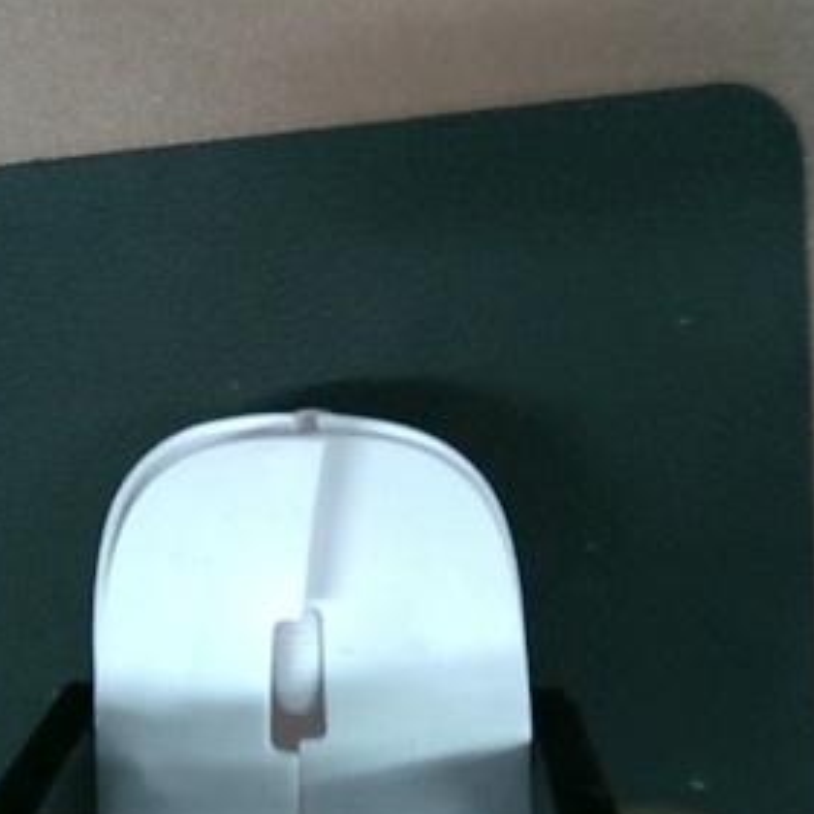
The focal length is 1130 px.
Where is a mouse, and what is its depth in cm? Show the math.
Position in the image: (309, 722)
Endpoints: (97, 725), (530, 725)
Size in the image = 530 − 97 = 433 px
True size ≈ 5.3 cm
Depth = focal length × true size / size in the image = 1130 × 5.3 / 433 = 13.8 cm
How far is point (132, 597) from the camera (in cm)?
13.7
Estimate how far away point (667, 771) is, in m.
0.18
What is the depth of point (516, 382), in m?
0.17
